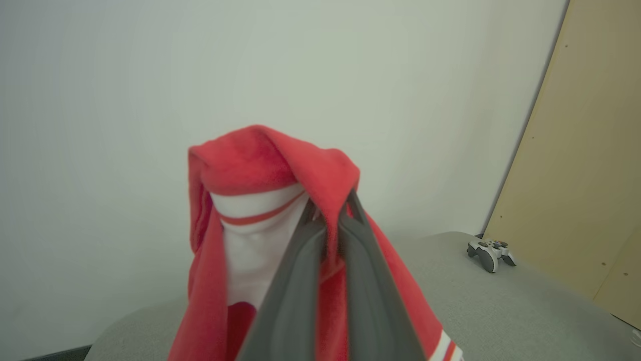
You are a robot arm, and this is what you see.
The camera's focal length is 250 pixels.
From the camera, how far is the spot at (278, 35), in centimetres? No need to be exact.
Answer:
Maybe 54 centimetres.
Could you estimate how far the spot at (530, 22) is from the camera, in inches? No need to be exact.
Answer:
Somewhere near 31 inches.
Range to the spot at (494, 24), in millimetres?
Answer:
Roughly 730 millimetres.
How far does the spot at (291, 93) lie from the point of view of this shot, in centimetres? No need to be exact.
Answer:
Estimated at 59 centimetres.
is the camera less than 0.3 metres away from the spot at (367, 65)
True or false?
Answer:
false
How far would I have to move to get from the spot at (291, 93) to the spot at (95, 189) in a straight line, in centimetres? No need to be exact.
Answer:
Around 47 centimetres, point to point.
